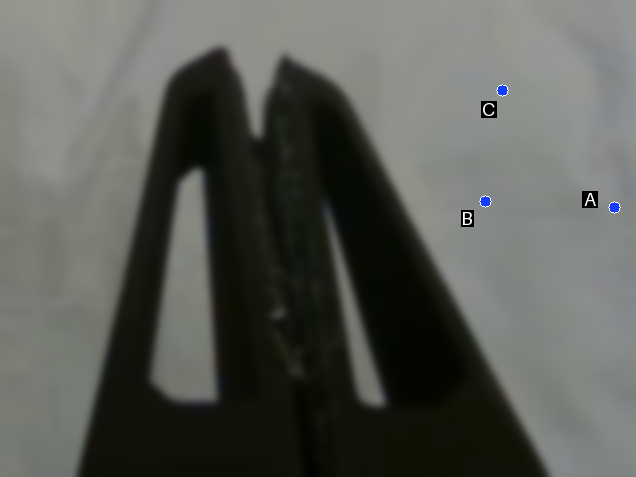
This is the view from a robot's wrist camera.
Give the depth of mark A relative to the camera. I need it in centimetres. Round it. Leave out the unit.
40
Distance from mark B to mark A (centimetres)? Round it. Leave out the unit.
5
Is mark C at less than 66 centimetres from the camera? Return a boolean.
true
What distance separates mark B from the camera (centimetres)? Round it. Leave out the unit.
39
